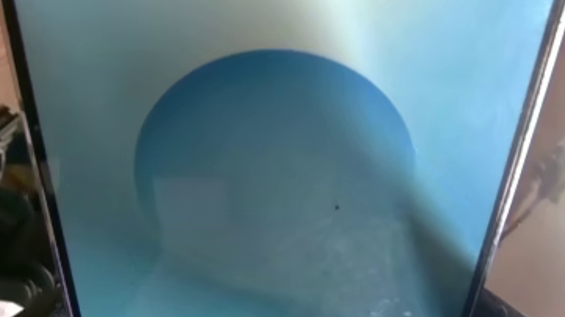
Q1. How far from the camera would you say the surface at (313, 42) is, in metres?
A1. about 0.064 metres

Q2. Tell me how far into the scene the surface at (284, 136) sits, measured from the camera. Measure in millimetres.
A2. about 70 millimetres

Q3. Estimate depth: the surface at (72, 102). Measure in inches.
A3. about 2.6 inches

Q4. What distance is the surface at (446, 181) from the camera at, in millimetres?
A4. about 74 millimetres

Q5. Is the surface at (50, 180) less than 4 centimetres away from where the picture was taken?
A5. no

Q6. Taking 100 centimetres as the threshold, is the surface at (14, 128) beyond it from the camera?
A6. no

